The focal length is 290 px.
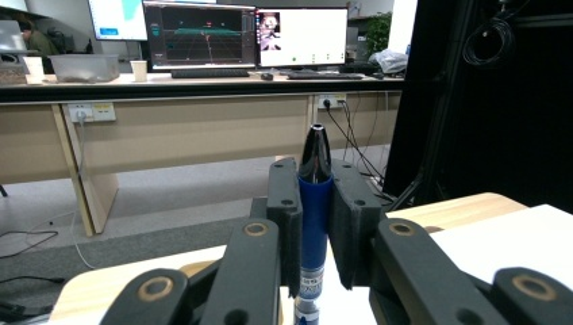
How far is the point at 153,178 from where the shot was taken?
7.162 ft

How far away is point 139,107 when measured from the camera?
1.394 metres

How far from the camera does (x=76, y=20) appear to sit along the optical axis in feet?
11.957

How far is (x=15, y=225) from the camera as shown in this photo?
1.599 m

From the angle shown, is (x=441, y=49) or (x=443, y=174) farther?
(x=443, y=174)

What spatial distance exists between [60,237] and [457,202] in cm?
180.6

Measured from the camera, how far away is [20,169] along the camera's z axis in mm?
1328

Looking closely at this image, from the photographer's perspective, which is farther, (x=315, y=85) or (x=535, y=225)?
(x=315, y=85)

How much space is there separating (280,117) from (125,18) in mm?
2226

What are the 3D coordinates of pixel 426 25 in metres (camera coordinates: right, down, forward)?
(0.593, -0.582, 1.230)

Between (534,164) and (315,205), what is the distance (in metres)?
1.308

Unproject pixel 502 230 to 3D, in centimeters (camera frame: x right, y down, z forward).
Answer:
(34.7, 10.9, 46.7)

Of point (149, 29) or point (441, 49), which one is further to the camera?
point (149, 29)

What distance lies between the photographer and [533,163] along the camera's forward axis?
105.5 centimetres

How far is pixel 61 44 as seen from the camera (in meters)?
3.677

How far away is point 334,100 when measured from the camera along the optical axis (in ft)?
5.394

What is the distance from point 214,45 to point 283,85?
847mm

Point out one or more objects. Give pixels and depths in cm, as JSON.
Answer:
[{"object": "blue pen", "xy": [315, 203], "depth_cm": 9.5}]
